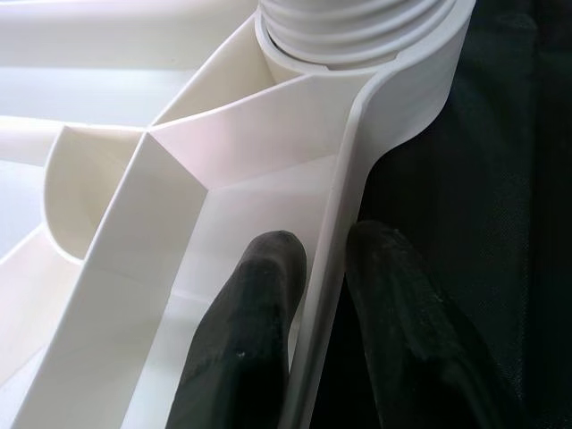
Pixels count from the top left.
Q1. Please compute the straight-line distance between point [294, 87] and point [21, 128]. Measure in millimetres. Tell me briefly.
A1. That's roughly 139 millimeters.

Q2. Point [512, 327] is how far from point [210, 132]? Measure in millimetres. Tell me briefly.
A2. Somewhere around 118 millimeters.

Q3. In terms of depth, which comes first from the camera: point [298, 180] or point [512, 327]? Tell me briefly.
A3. Point [512, 327] is nearer.

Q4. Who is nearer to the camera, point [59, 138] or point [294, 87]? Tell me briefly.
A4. It looks like point [294, 87] is nearer.

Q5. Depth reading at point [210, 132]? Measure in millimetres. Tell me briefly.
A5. Somewhere near 130 millimeters.

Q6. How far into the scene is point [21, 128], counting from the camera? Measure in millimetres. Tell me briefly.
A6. Approximately 169 millimeters.

